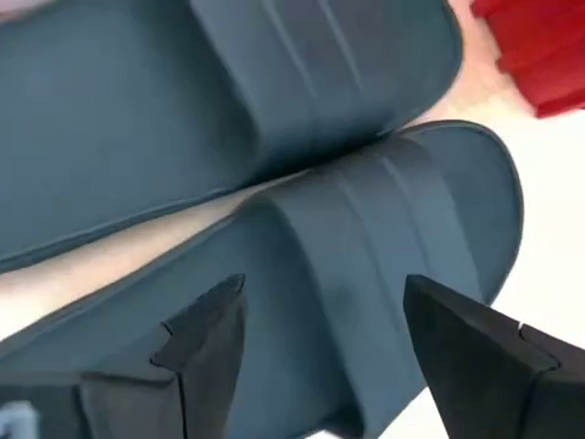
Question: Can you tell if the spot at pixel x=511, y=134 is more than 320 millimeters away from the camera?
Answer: No.

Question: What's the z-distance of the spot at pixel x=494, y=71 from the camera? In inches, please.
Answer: About 7.8 inches.

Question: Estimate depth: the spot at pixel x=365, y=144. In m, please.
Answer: About 0.160 meters.

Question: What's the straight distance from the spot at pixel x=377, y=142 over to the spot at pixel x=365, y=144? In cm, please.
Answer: About 0.5 centimeters.

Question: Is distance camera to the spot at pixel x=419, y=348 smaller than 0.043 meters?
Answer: No.

